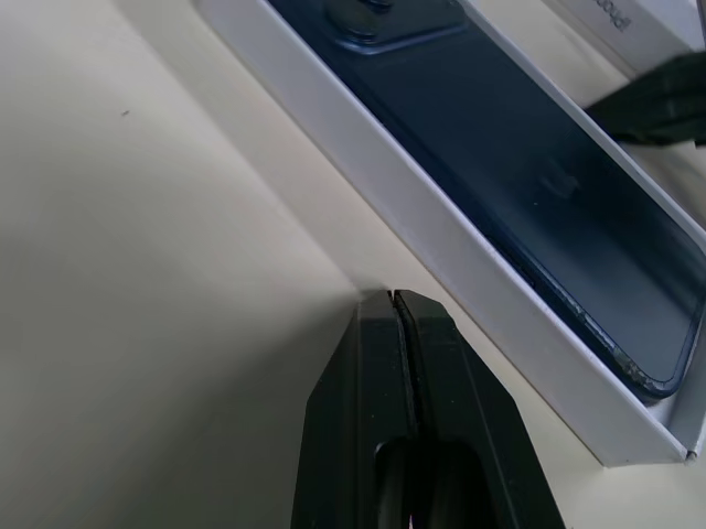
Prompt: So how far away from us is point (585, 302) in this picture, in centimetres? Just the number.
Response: 10.0

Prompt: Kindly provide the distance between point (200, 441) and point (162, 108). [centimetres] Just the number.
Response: 7.8

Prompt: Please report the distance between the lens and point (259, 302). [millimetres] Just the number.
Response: 94

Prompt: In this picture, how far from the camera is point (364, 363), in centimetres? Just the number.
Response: 6.6

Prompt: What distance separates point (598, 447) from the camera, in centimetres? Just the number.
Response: 10.2

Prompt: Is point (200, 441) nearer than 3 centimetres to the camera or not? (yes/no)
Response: No

